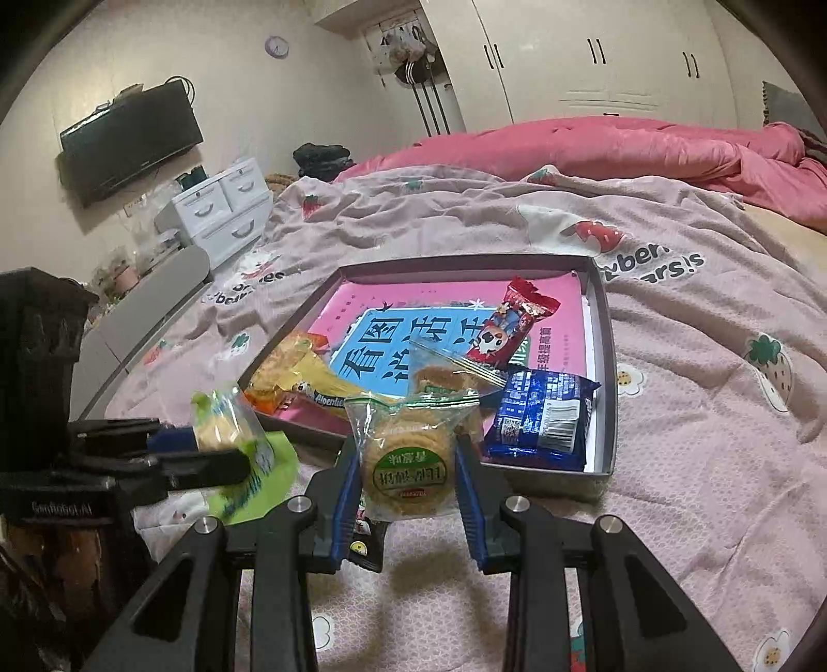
Relative to the camera, the red candy wrapper at pixel x=523, y=306 sits at a depth of 19.2 cm.
Relative to the camera, the shallow grey rectangular cardboard tray at pixel x=463, y=266 sits at a depth of 33.0 cm.
Relative to the camera, the green label at pixel x=406, y=472 sits at a depth of 10.5 cm.
Edge to edge, the green label at pixel x=406, y=472 spans 2.5 cm.
Between the shallow grey rectangular cardboard tray at pixel x=463, y=266 and the green label at pixel x=406, y=472, the distance is 27.2 cm.
